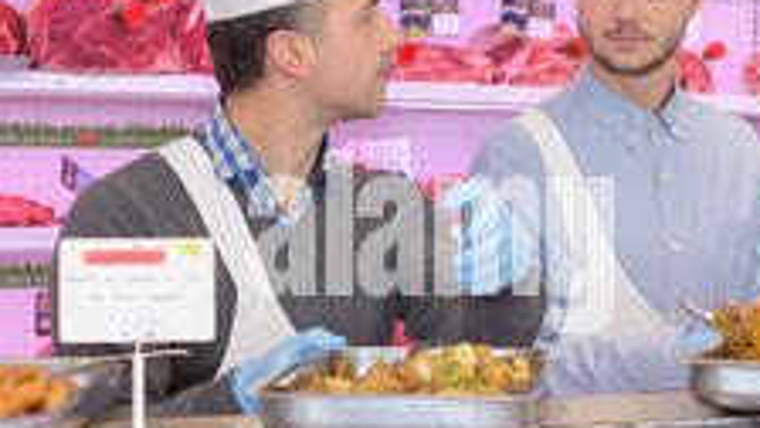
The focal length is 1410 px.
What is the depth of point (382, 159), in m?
5.20
